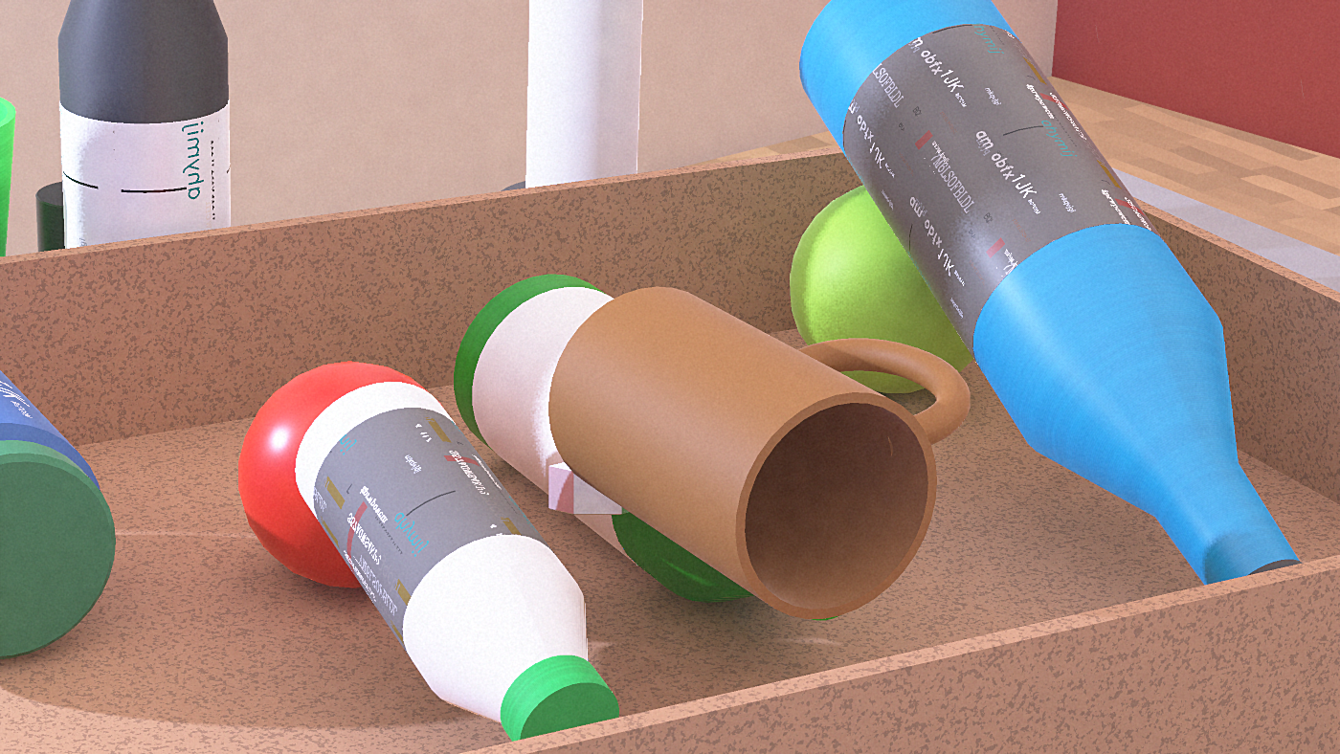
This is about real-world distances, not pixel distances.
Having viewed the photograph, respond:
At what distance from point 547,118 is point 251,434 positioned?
309mm

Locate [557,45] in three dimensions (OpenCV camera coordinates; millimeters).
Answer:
(-45, -133, 1228)

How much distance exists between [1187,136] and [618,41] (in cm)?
358.5

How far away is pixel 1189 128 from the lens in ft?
15.592

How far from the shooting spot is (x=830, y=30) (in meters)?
1.113

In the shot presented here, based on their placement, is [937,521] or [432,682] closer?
[432,682]

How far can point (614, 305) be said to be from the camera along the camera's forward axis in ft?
3.011

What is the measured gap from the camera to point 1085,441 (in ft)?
3.276

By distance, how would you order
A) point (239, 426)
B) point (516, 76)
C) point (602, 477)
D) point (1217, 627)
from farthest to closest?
point (516, 76) > point (239, 426) > point (602, 477) > point (1217, 627)

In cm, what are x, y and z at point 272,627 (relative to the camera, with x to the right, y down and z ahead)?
(-12.5, 7.9, 96.2)

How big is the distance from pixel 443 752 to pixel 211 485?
0.210m

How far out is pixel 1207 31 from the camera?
4758 millimetres

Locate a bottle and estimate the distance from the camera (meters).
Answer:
(452,562), 0.857 meters

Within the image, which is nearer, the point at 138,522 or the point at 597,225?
the point at 138,522

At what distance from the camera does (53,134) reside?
369.2cm

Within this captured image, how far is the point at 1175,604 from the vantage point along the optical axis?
833mm

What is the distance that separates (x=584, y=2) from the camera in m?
1.219

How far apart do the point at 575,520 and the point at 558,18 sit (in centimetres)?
26.1
